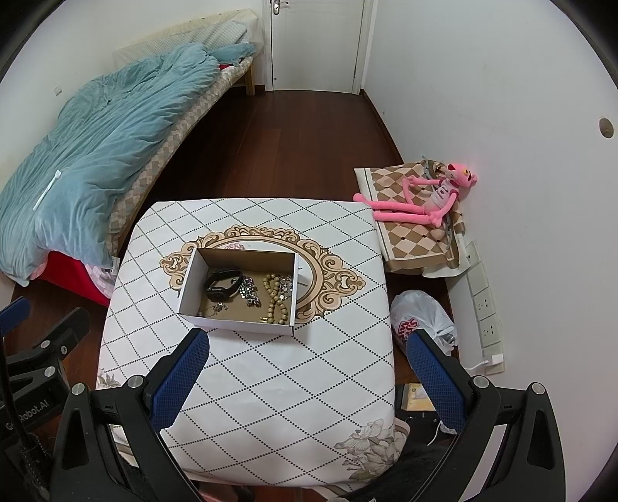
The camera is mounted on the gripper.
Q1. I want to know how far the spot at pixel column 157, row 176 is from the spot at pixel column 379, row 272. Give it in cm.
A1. 77.8 cm

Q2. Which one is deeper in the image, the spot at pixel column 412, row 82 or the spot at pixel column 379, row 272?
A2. the spot at pixel column 412, row 82

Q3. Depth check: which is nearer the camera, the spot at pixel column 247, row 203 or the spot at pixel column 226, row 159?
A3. the spot at pixel column 247, row 203

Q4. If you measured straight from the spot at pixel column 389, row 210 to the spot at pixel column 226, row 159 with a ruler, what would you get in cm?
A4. 102.7 cm

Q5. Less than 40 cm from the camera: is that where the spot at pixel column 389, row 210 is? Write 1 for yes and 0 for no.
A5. 0

